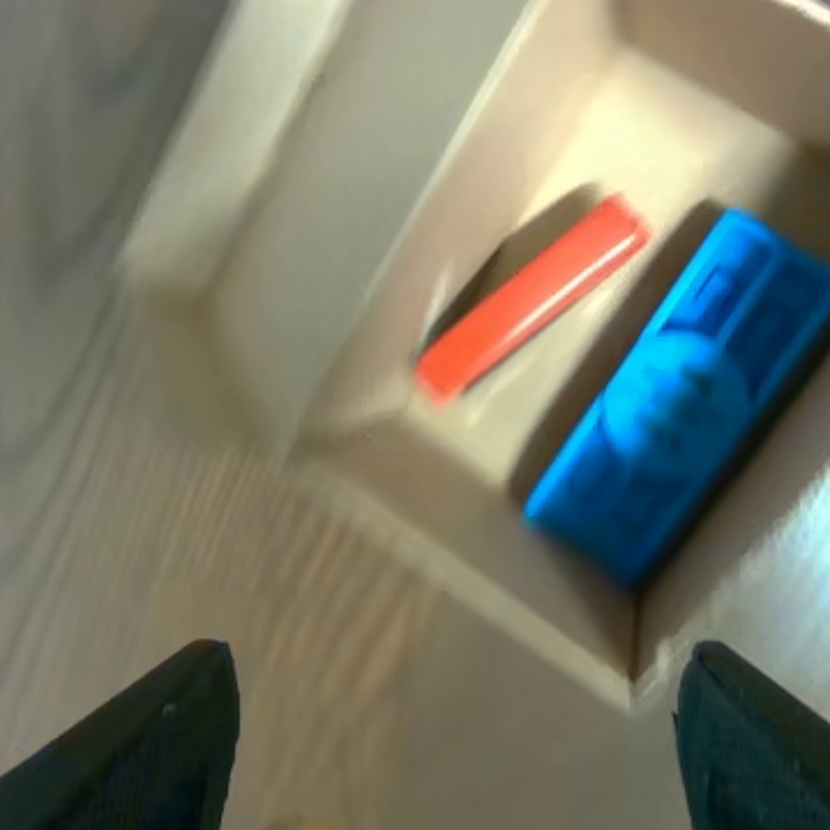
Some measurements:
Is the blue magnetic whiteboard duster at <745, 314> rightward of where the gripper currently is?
yes
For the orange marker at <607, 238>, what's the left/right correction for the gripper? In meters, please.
right: 0.059 m
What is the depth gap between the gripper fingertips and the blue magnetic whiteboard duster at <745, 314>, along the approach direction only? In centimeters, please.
19.5 cm
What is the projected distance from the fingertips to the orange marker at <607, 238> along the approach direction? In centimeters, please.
21.1 cm
